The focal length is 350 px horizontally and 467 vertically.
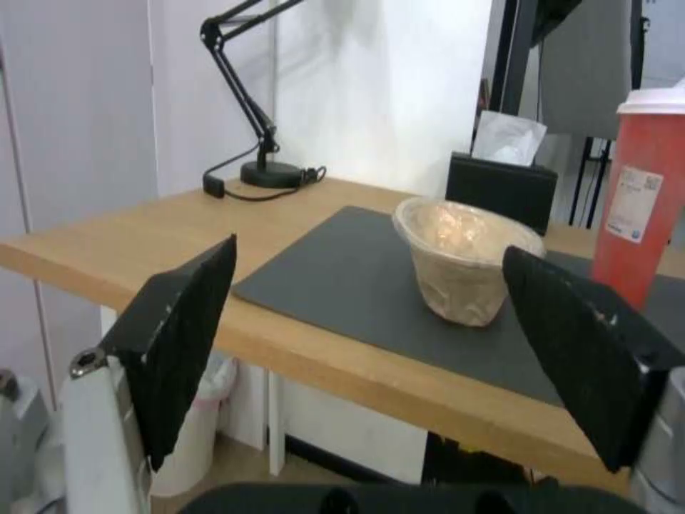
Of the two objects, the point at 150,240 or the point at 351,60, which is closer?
the point at 150,240

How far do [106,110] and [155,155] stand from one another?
0.205 meters

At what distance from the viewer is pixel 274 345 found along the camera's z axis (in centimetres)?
30.3

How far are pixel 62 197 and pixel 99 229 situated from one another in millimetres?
470

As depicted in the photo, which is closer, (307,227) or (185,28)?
(307,227)

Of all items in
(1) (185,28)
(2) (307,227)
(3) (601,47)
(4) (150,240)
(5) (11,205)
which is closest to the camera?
(4) (150,240)

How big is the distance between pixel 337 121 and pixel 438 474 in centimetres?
88.9

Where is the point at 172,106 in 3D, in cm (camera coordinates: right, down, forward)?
(-51.4, -35.6, 104.3)

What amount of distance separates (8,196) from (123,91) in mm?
363

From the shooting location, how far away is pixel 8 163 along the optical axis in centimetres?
69.2

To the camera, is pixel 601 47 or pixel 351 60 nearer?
pixel 351 60

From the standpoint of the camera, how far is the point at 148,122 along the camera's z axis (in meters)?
1.045

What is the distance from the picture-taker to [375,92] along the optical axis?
0.879 meters

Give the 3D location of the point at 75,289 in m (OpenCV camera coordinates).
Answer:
(-0.300, 0.023, 0.386)

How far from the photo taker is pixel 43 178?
76.1 cm

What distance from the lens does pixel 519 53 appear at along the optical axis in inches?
33.72

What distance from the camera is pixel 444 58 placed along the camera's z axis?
81.1 centimetres

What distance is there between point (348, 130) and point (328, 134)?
57mm

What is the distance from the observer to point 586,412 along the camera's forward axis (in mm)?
90

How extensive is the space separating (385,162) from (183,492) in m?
0.927

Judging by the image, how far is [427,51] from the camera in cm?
82.1

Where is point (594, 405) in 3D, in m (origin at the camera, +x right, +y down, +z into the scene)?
(0.064, 0.027, 0.087)

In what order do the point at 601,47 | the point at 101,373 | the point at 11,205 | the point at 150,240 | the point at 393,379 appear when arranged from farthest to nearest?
the point at 601,47 → the point at 11,205 → the point at 150,240 → the point at 393,379 → the point at 101,373
